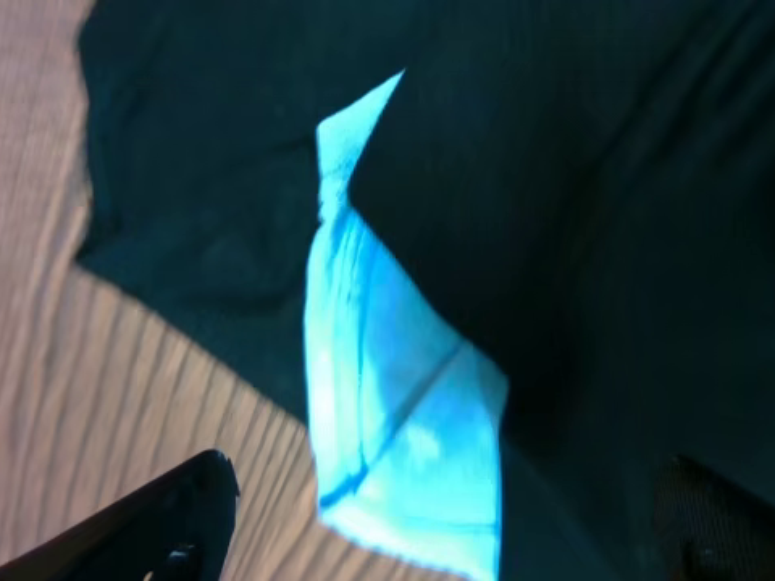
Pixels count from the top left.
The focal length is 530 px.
Operator: Tool tip moves 46 mm along its heading. Still short of the black cloth located at (657, 184) afterwards? (Y/N)
Robot: Y
Operator: To center the gripper on the black cloth located at (657, 184), go left or right?
Robot: right
Operator: In this wrist-cam shot, should you move up or down to point straight at the black cloth located at (657, 184)?
Robot: up
